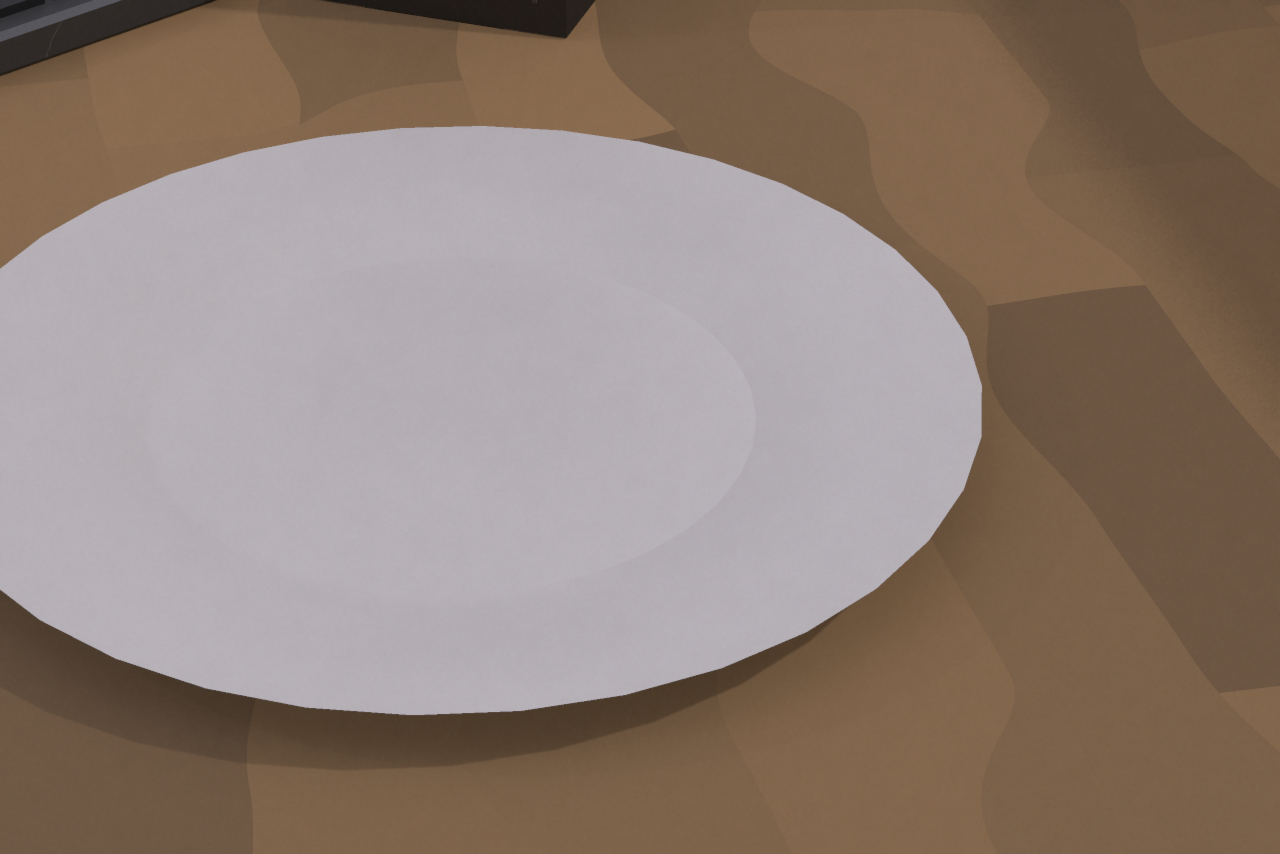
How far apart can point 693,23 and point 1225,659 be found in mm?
333

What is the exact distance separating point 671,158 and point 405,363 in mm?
112

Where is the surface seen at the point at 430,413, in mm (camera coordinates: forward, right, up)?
(733, -51, 3)

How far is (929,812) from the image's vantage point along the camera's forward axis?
0.619 metres

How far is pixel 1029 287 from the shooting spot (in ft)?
2.601

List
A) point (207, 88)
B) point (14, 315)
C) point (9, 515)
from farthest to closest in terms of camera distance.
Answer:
1. point (207, 88)
2. point (14, 315)
3. point (9, 515)

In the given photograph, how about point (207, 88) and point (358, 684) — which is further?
point (207, 88)

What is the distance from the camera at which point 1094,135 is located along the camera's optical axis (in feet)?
2.833

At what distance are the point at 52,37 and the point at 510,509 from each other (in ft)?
0.905

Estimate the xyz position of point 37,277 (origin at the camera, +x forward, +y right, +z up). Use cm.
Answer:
(76.6, -15.4, 3.8)

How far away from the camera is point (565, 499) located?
70.3 cm

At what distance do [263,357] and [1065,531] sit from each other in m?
0.206

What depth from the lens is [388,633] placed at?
2.131 ft

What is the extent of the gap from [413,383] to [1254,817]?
24.0cm

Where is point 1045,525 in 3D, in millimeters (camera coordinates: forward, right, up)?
(703, 95, -23)

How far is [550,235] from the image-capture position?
31.45 inches

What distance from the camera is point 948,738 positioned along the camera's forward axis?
63.8 cm

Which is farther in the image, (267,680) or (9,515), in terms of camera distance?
(9,515)

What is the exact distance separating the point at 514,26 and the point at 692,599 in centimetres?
30.4

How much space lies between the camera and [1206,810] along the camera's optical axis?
2.034 feet

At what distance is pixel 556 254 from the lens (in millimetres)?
794

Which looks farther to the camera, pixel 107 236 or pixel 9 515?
pixel 107 236

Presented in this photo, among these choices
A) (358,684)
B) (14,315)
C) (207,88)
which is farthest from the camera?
(207,88)
